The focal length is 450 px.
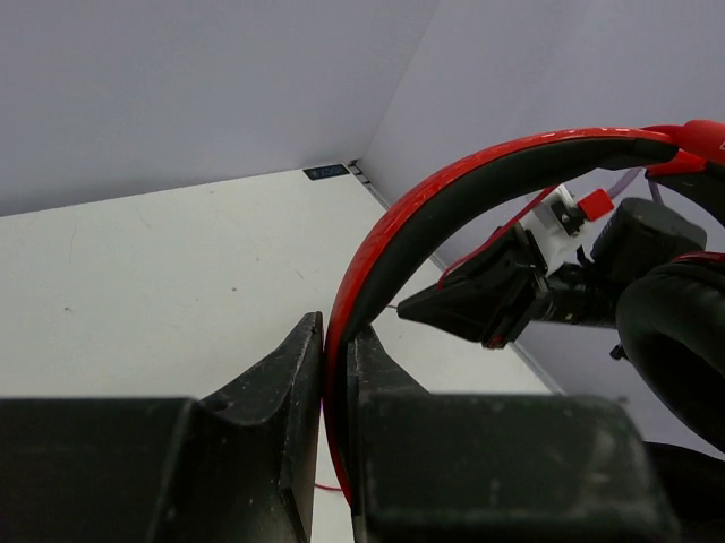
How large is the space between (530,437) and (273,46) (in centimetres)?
71.9

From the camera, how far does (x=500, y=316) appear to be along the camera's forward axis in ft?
1.25

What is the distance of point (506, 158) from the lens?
120mm

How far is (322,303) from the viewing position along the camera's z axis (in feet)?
2.27

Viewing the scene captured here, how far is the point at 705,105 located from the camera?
0.57m

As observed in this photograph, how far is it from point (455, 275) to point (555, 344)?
1.689 feet

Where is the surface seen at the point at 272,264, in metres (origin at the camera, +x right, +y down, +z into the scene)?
(-0.129, -0.018, 0.703)

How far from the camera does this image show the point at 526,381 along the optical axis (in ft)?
2.48

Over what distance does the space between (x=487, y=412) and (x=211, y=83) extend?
69.3 centimetres

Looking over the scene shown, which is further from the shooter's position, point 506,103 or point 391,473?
point 506,103

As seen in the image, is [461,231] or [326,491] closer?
[326,491]

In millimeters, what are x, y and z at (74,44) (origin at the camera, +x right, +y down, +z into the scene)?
(-311, -257, 489)

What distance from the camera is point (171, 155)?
0.68 metres

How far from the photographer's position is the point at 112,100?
56.1 centimetres

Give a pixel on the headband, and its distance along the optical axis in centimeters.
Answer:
[453, 192], 12.0 centimeters

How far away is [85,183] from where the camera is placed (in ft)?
2.05

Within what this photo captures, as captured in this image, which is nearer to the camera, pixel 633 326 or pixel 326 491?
pixel 633 326

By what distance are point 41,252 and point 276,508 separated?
633 mm
